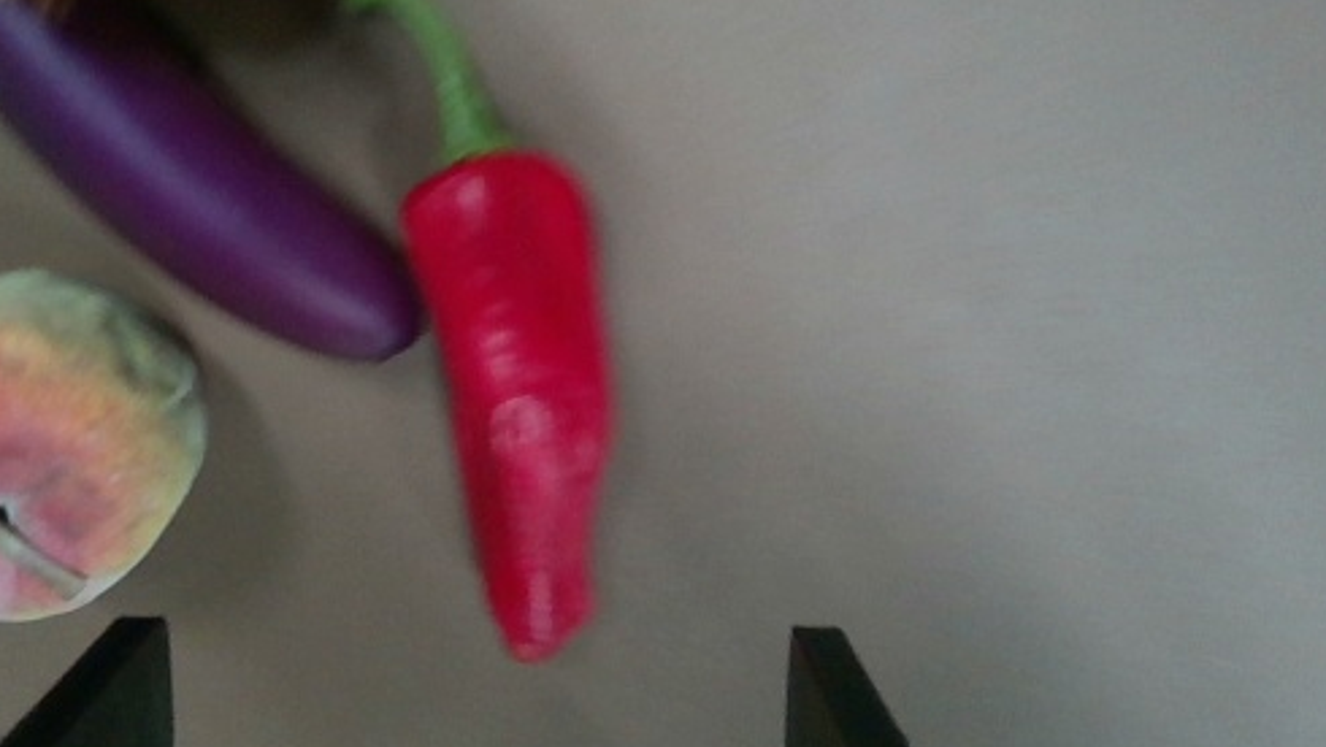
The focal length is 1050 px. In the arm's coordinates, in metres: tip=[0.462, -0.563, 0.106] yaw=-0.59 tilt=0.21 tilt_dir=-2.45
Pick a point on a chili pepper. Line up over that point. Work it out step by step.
Chili pepper: pixel (499, 225)
Where the gripper would land: (518, 483)
Gap right in the image ≈ -0.003 m
Gap up in the image ≈ 0.055 m
Image right, in the arm's axes = (cos(yaw), sin(yaw)) = (cos(-0.59), sin(-0.59)) = (0.831, -0.556)
Image up, in the arm's axes = (-sin(yaw), cos(yaw)) = (0.556, 0.831)
Move = gap right × image right + gap up × image up = -0.003 × (0.831, -0.556) + 0.055 × (0.556, 0.831) = (0.028, 0.047) m
Target = tip + move = (0.462, -0.563) + (0.028, 0.047) = (0.490, -0.516) m
Distance to move = √(0.028² + 0.047²) = 0.055 m
Lined up before moving (within 0.02 m)? 0.055 ≥ 0.02, so no
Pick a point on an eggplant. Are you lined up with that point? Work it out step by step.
Eggplant: pixel (101, 90)
Where the gripper would land: (518, 483)
Gap right in the image ≈ -0.084 m
Gap up in the image ≈ 0.086 m
Image right, in the arm's axes = (cos(yaw), sin(yaw)) = (cos(-0.59), sin(-0.59)) = (0.831, -0.556)
Image up, in the arm's axes = (-sin(yaw), cos(yaw)) = (0.556, 0.831)
Move = gap right × image right + gap up × image up = -0.084 × (0.831, -0.556) + 0.086 × (0.556, 0.831) = (-0.022, 0.118) m
Target = tip + move = (0.462, -0.563) + (-0.022, 0.118) = (0.440, -0.445) m
Distance to move = √((-0.022)² + 0.118²) = 0.120 m
Lined up (within 0.02 m)? 0.120 ≥ 0.02, so no
